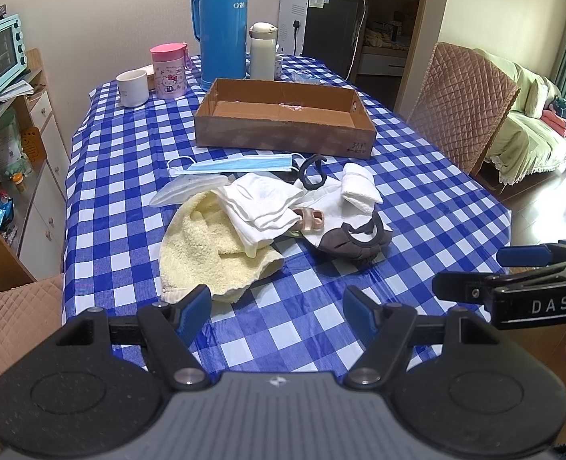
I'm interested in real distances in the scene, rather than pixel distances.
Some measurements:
distance pixel 184,48 to pixel 414,420: 81.6 centimeters.
distance pixel 148,159 to pixel 310,259: 35.0 centimeters.
distance pixel 140,122 to pixel 494,316: 70.9 centimeters.
depth at pixel 494,316: 11.0 centimeters.
